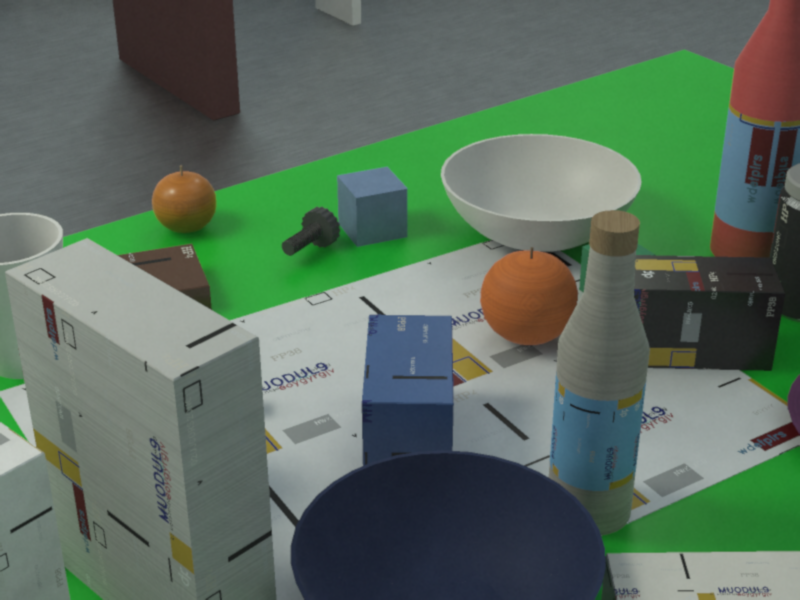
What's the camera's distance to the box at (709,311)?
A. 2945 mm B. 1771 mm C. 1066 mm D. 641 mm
C.
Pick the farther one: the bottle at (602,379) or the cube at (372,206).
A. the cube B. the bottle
A.
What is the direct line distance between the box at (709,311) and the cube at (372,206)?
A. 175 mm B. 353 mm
B.
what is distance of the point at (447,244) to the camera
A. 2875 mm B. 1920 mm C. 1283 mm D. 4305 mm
C.
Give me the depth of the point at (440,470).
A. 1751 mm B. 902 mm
B.
